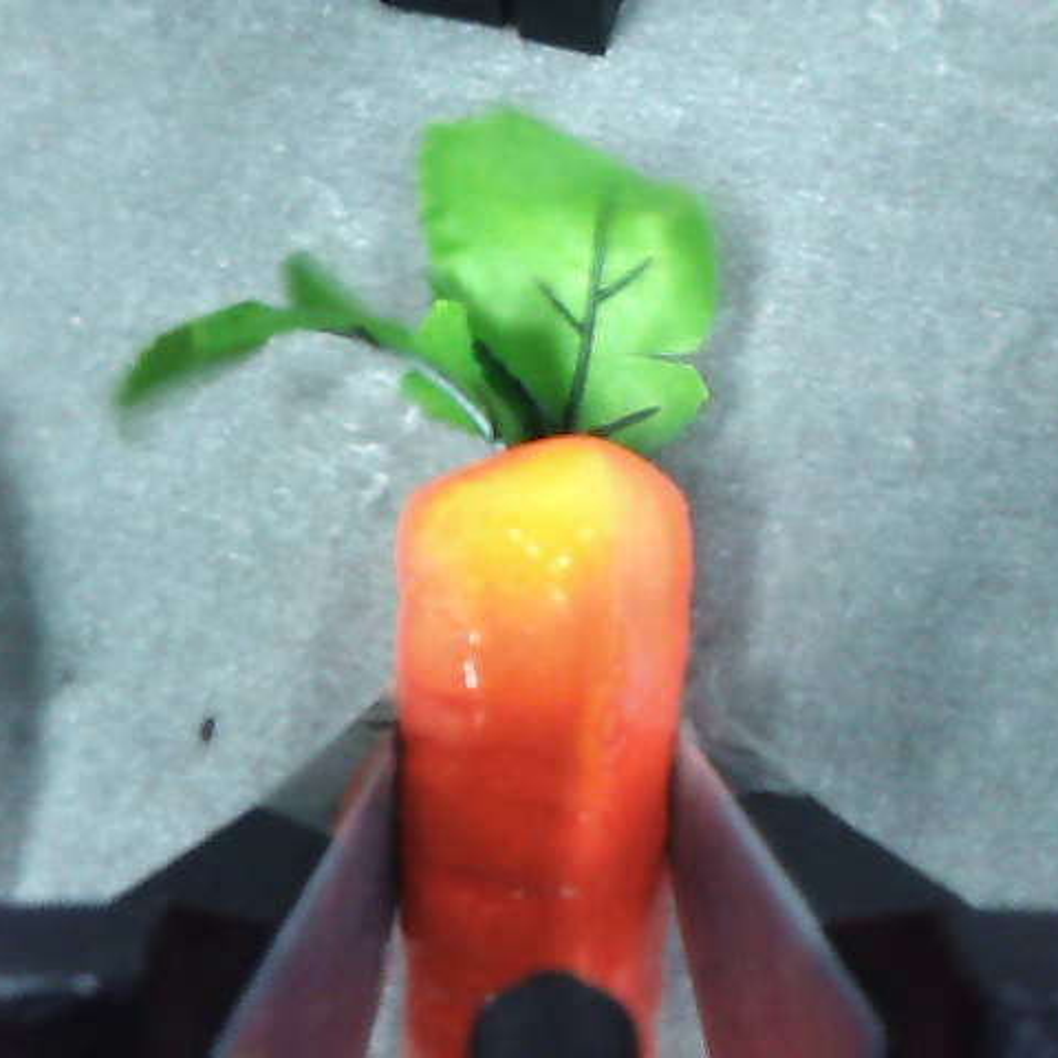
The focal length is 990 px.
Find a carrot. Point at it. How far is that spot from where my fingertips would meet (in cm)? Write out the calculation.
Where the fingertips would meet: pixel (537, 717), depth ≈ 13.4 cm
Carrot: pixel (543, 556), depth ≈ 10.6 cm
Forward = object depth − fingertip depth = 10.6 − 13.4 = -2.8 cm
Right of the fingertips ≈ 0.1 cm
Down from the fingertips ≈ -2.3 cm
Straight-line distance = √(forward² + right² + down²) = √((-2.8)² + 0.1² + (-2.3)²) = 3.6 cm
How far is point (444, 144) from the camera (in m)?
0.140
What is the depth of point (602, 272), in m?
0.134
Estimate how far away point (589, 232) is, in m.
0.134
